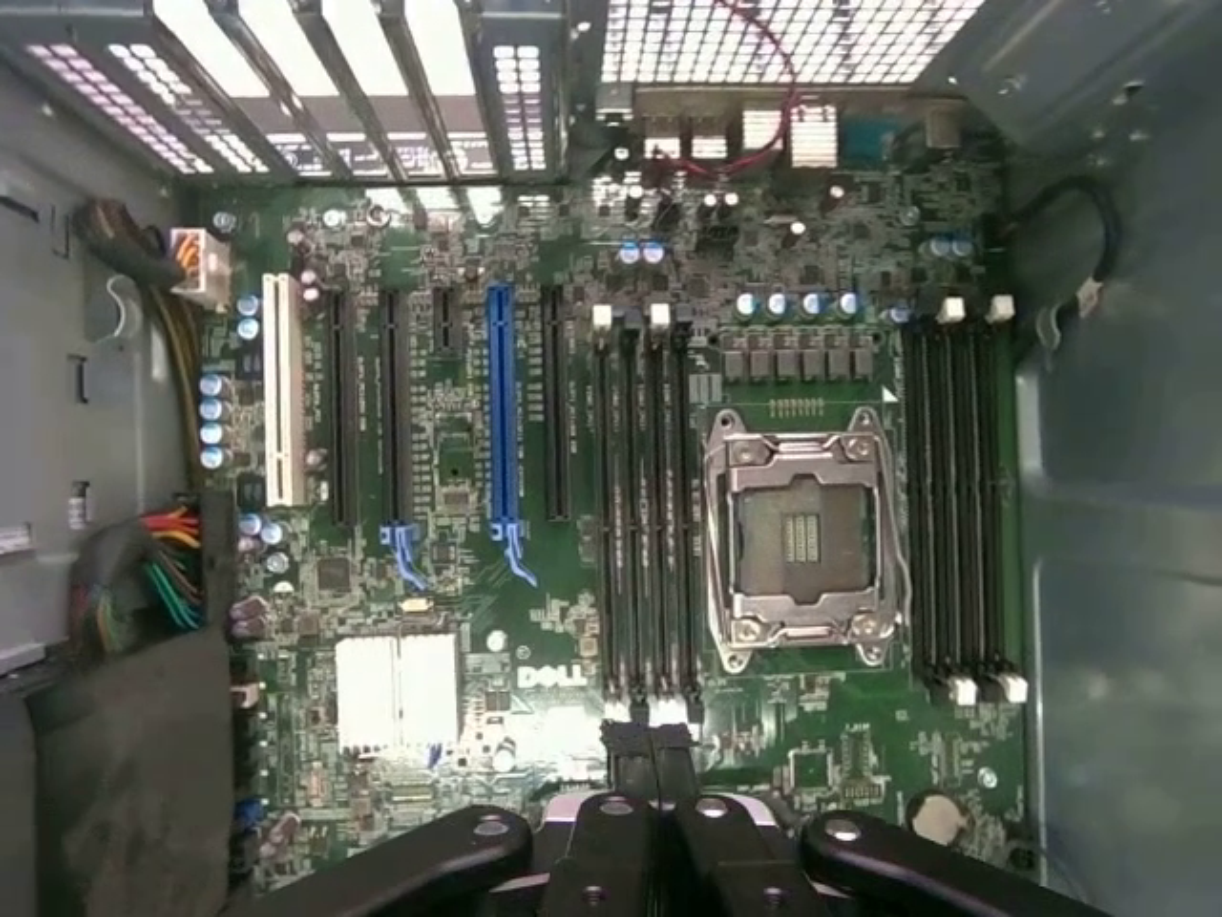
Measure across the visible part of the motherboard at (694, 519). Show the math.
True size ≈ 30.6 cm
Endpoints: (236, 537), (1015, 508)
Size in pixels = √((1015 - 236)² + (537 - 508)²) = 780 px
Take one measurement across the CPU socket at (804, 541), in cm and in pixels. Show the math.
True size ≈ 8.2 cm
Endpoints: (799, 434), (810, 644)
Size in pixels = √((810 - 799)² + (644 - 434)²) = 210 px
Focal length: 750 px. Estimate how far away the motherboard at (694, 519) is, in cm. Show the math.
Distance from the camera = focal length × true size / size in pixels = 750 × 30.6 / 780 = 29.4 cm
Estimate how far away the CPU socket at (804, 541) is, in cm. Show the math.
Distance from the camera = focal length × true size / size in pixels = 750 × 8.2 / 210 = 29.3 cm
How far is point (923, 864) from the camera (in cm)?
8.6
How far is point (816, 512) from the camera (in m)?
0.296
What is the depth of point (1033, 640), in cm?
29.8
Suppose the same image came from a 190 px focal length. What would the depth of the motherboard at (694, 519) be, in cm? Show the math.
Distance from the camera = focal length × true size / size in pixels = 190 × 30.6 / 780 = 7.5 cm
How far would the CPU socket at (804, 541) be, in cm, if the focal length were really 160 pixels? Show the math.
Distance from the camera = focal length × true size / size in pixels = 160 × 8.2 / 210 = 6.2 cm
